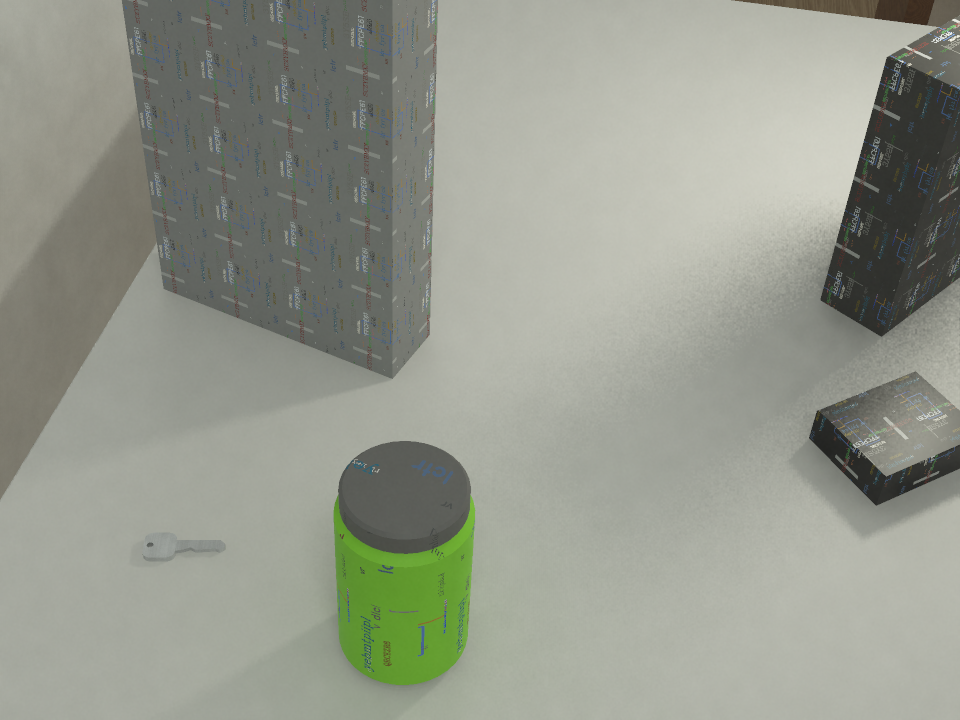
At what distance from the camera does the key at pixel column 172, row 546 appear, in mm?
831 millimetres
Distance of point column 98, row 239 relative to the box at pixel column 891, row 437, in mm?
748 millimetres
Can you tell if point column 381, row 335 is closer to the camera than the jar at pixel column 403, row 561? (yes/no)
no
Roughly how far is the key at pixel column 172, row 546 from the jar at pixel column 403, row 561 in the actual scene, in mm?
202 millimetres
Is point column 114, row 188 more than 2900 millimetres from where the picture was taken? (yes/no)
no
the box at pixel column 891, row 437 or point column 98, row 239 nearer to camera
the box at pixel column 891, row 437
